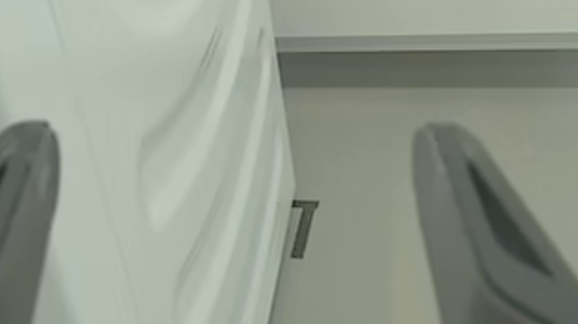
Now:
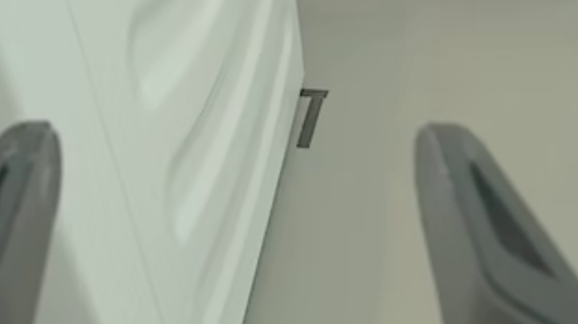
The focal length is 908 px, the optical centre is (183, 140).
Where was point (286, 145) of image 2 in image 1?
[281, 255]
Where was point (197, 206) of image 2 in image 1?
[202, 319]
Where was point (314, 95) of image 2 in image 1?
[305, 206]
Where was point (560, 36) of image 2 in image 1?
[537, 143]
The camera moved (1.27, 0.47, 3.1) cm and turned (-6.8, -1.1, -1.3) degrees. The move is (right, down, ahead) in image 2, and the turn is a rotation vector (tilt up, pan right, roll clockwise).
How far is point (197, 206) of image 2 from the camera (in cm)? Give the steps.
Same point in image 1: (202, 319)
Lens distortion: small
Corrected for the turn = (202, 319) rotated by (6.8, 1.1, 1.3) degrees = (216, 210)
Shift in x = 216 - 197 = 19 px
Pixels from centre = 216 - 183 = 33 px
Depth = (focal length · move right - pixels from centre · move ahead) / shift = (908 · 1.27 - 33 · 3.1) / 19 = (1153.16 - 102.3) / 19 = 1050.86 / 19 = 55.3 cm
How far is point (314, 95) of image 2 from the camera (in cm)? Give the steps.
Same point in image 1: (305, 206)
Lens distortion: small
Corrected for the turn = (305, 206) rotated by (6.8, 1.1, 1.3) degrees = (322, 101)
Shift in x = 322 - 314 = 8 px, too small to triangulate
Depth by eye ≈ 92.0 cm
